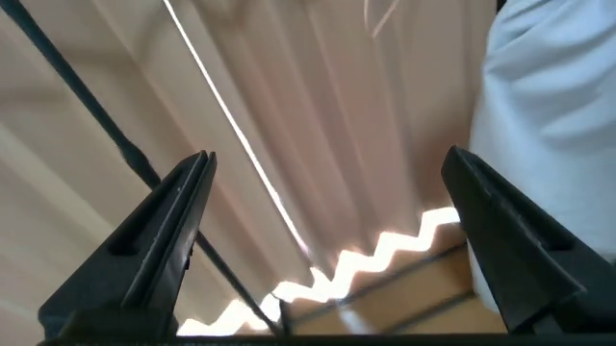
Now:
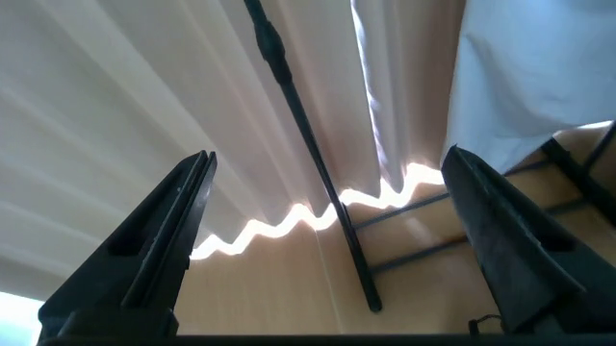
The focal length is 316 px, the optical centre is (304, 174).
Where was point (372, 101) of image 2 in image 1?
[278, 194]
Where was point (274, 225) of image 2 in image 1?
[212, 325]
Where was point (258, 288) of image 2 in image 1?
out of view
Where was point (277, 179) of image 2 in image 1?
[207, 274]
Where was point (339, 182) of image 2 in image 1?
[273, 274]
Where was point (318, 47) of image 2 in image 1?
[215, 152]
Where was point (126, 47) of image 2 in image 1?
[36, 161]
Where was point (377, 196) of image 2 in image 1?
[314, 287]
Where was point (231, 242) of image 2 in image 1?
out of view
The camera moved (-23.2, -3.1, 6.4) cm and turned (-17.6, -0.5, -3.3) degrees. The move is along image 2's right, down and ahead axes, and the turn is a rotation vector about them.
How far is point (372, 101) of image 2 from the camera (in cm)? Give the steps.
Match in image 1: (278, 194)
Lens distortion: small
Corrected for the turn = (278, 194) rotated by (17.6, 0.5, 3.3) degrees = (282, 94)
Shift in x = 282 − 372 = -90 px
Pixels from centre = 282 − 304 = -22 px
Depth = (focal length × move right − pixels from centre × move ahead) ÷ shift = (316 × (-23.2) − (-22) × 6.4) ÷ (-90) = (-7331.2 − (-140.8)) ÷ (-90) = -7190.4 ÷ (-90) = 79.9 cm
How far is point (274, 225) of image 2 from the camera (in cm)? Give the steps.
Match in image 1: (212, 325)
Lens distortion: small
Corrected for the turn = (212, 325) rotated by (17.6, 0.5, 3.3) degrees = (218, 213)
Shift in x = 218 − 274 = -56 px
Pixels from centre = 218 − 304 = -86 px
Depth = (focal length × move right − pixels from centre × move ahead) ÷ shift = (316 × (-23.2) − (-86) × 6.4) ÷ (-56) = (-7331.2 − (-550.4)) ÷ (-56) = -6780.8 ÷ (-56) = 121.1 cm
